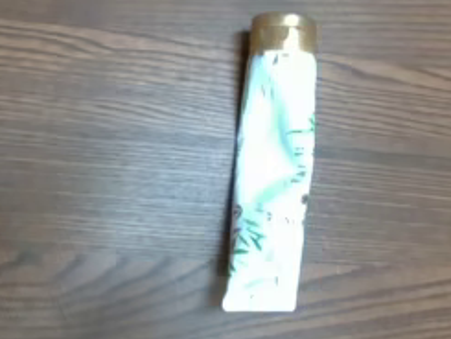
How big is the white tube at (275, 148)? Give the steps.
Physical span ≈ 20.7 cm
Edges: (261, 309), (287, 16)
Apparent span = √((287 − 261)² + (309 − 16)²) = 294 px
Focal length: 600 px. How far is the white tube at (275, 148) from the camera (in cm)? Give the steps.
Depth = focal length × physical span ÷ apparent span = 600 × 20.7 ÷ 294 = 42.2 cm
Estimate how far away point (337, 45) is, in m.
0.476
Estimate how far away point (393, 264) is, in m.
0.474
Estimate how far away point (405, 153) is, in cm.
48.3
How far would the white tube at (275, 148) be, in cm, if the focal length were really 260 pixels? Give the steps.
Depth = focal length × physical span ÷ apparent span = 260 × 20.7 ÷ 294 = 18.3 cm
